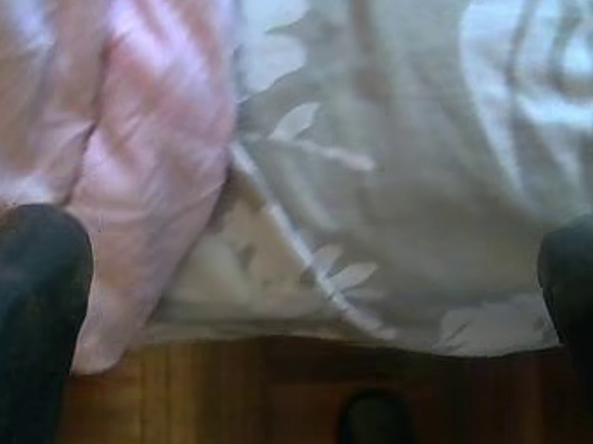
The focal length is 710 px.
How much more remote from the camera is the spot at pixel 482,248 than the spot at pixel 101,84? The additional distance from the camera to the spot at pixel 482,248, beyond the spot at pixel 101,84, is 1.7 inches.
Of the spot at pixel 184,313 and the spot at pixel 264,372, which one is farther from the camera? As for the spot at pixel 264,372 and the spot at pixel 184,313, the farther away is the spot at pixel 264,372.
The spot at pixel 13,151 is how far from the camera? The spot at pixel 13,151 is at a depth of 8.9 inches.
